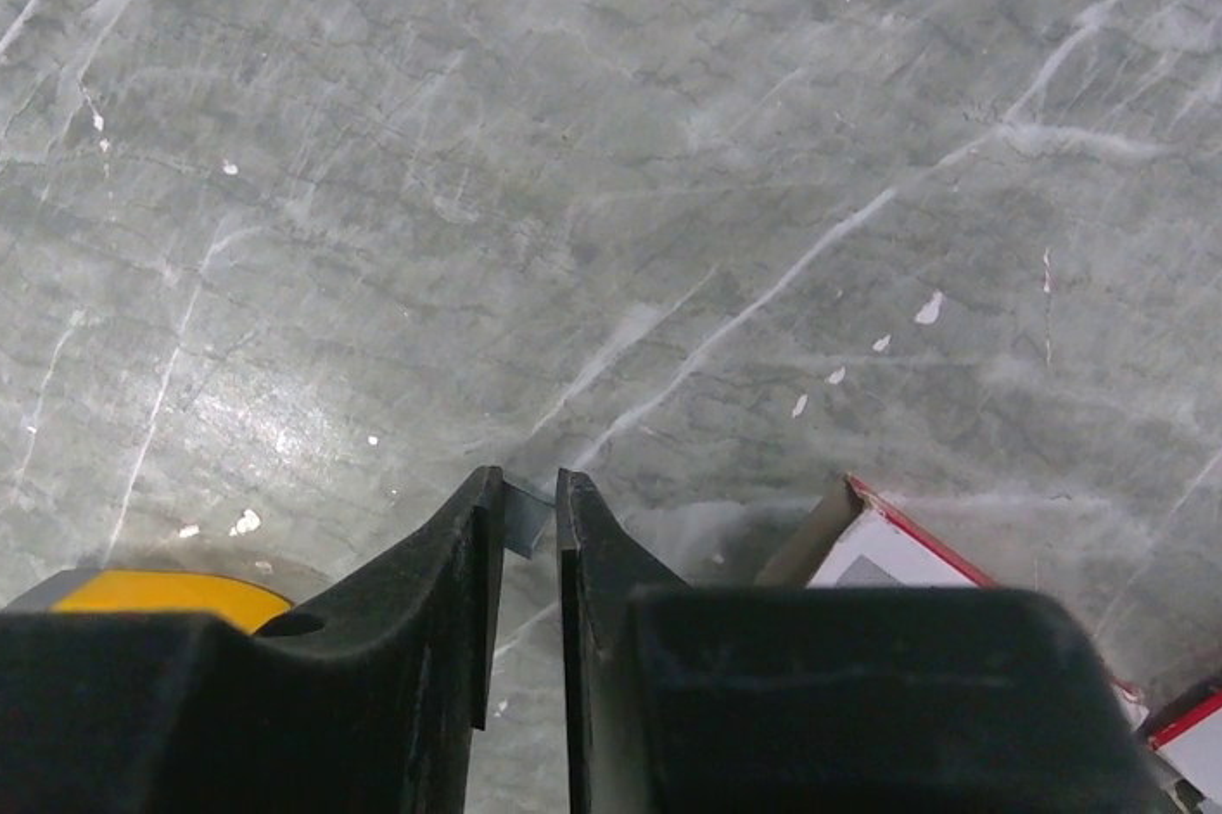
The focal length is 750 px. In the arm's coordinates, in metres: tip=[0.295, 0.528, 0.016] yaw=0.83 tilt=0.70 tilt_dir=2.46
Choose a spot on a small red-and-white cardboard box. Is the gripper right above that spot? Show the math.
Small red-and-white cardboard box: at (859, 545)
Where the gripper would land: (533, 482)
Gap right in the picture ≈ 0.061 m
Gap up in the picture ≈ -0.008 m
Picture right, in the arm's axes = (cos(yaw), sin(yaw)) = (cos(0.83), sin(0.83)) = (0.675, 0.738)
Picture up, in the arm's axes = (-sin(yaw), cos(yaw)) = (-0.738, 0.675)
Move = gap right · picture right + gap up · picture up = 0.061 · (0.675, 0.738) + (-0.008) · (-0.738, 0.675) = (0.047, 0.040) m
New position = tip + move = (0.295, 0.528) + (0.047, 0.040) = (0.342, 0.568) m
Length of the move = √(0.047² + 0.040²) = 0.062 m
Lined up (within 0.02 m)? 0.062 ≥ 0.02, so no
